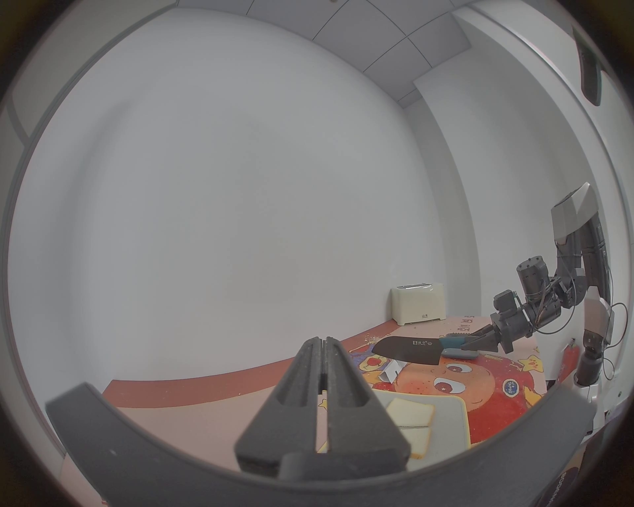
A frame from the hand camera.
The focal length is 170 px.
Check which of the surface at (253, 235) and the surface at (318, 106) is farther from the camera. surface at (318, 106)
Who is nearer to the camera, the surface at (244, 113) or the surface at (376, 290)? surface at (244, 113)
For the surface at (337, 266) and the surface at (216, 214), which is farther from the camera? surface at (337, 266)
How far from the camera would you say the surface at (392, 389) is? Measure in millimetres. Leave out the unit. 276
How far would I have to move to get from the surface at (337, 266) to the surface at (392, 389) in a straight line? Measure in millimetres. Leave out the unit. 423
What is the Euclidean distance between the surface at (376, 290) and the surface at (253, 235)? Measure in millimetres. Leave out the unit. 549
Give an estimate of the distance between the surface at (318, 106) and the surface at (244, 113). Measure in millimetres. Leave out the unit. 422
